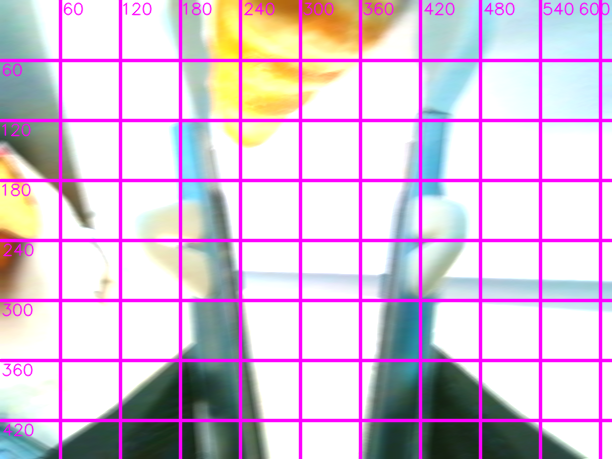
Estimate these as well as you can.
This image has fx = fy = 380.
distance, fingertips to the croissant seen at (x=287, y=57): 9.6 cm
